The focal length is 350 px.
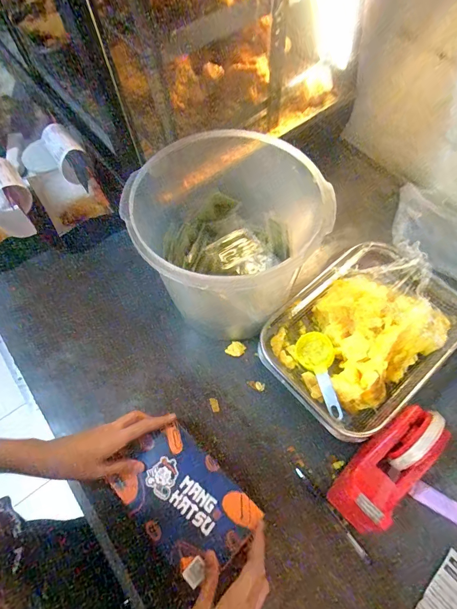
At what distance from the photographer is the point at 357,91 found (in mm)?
669

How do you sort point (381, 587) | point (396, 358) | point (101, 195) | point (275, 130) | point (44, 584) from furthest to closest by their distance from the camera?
1. point (101, 195)
2. point (275, 130)
3. point (396, 358)
4. point (381, 587)
5. point (44, 584)

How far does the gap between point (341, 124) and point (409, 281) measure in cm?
36.1

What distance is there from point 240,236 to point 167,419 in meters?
0.319

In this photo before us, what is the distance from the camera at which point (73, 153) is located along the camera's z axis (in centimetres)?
60.7

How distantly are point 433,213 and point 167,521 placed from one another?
0.623 metres

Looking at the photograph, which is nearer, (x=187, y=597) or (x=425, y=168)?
(x=187, y=597)

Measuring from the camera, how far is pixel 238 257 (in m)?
0.579

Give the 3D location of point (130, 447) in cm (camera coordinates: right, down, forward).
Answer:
(-12.5, 18.3, 45.5)

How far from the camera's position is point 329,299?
0.570 m

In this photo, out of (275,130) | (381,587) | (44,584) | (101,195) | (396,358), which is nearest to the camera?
(44,584)

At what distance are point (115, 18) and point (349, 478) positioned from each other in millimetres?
642

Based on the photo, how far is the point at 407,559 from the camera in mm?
443

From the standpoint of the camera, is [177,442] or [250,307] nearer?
[177,442]

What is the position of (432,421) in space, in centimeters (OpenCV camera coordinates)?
(24.0, 13.8, 41.9)

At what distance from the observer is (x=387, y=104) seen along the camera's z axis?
65.6 cm

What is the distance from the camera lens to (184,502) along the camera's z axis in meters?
0.435

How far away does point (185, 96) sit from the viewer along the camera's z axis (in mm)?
605

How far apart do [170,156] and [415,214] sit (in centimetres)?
42.5

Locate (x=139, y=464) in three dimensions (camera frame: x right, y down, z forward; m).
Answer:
(-0.113, 0.203, 0.451)

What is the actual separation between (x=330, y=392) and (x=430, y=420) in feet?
0.414

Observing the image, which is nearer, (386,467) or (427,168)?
(386,467)

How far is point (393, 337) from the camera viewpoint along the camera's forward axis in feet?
1.703
